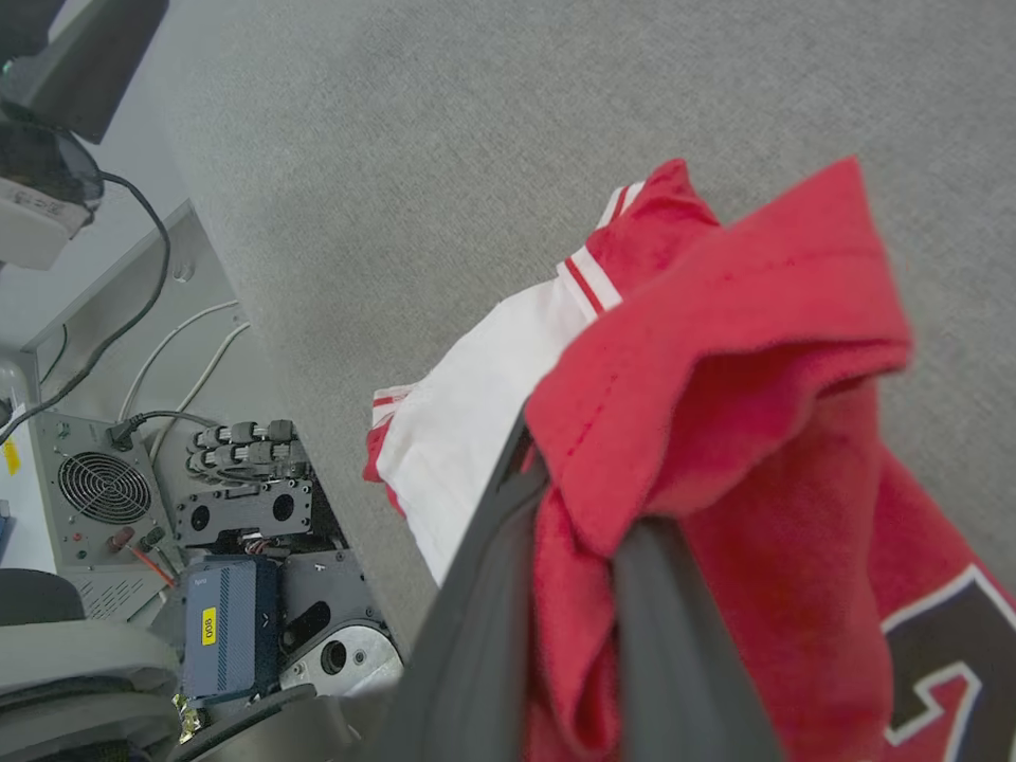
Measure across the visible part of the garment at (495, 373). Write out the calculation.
True size ≈ 17.0 cm
Opposite edges: (393, 505), (652, 174)
Size in pixels = √((652 - 393)² + (505 - 174)²) = 420 px
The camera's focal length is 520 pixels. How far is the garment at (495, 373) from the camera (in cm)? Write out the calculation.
Depth = focal length × true size / size in pixels = 520 × 17.0 / 420 = 21.0 cm
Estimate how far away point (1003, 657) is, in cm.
13.9
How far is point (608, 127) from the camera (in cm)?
24.0
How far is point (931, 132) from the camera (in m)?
0.196
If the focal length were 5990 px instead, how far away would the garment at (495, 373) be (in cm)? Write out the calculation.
Depth = focal length × true size / size in pixels = 5990 × 17.0 / 420 = 242.5 cm
